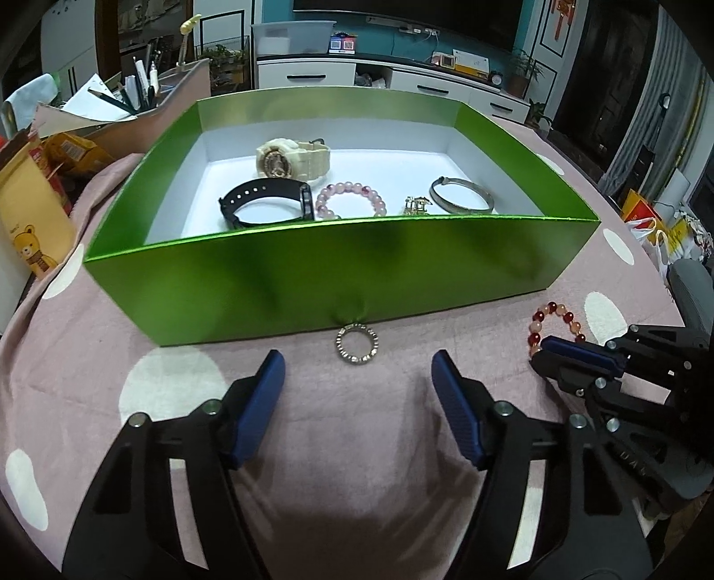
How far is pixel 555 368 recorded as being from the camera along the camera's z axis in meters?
0.123

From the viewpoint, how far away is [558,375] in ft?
0.392

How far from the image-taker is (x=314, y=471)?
0.099 meters

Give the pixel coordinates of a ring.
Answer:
(357,345)

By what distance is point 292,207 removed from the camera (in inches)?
7.87

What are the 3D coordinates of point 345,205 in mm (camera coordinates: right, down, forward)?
(-9, -61, 207)

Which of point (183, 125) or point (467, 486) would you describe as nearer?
point (467, 486)

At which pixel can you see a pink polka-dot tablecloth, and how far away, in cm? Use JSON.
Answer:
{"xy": [379, 446], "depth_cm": 11.0}

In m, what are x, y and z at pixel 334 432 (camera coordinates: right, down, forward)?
(-0.010, 0.068, 0.112)

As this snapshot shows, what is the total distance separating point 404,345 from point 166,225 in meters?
0.166

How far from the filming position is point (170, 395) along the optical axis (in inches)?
4.28

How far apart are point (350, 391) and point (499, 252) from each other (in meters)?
0.098

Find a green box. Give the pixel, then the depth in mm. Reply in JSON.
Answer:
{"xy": [339, 263], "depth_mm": 102}

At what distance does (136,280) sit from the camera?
0.082m

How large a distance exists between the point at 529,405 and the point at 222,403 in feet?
0.506

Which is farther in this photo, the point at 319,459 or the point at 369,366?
the point at 369,366

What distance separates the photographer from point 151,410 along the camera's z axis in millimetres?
101

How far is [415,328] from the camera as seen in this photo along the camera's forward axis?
0.490ft

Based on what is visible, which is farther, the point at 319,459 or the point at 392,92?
the point at 392,92
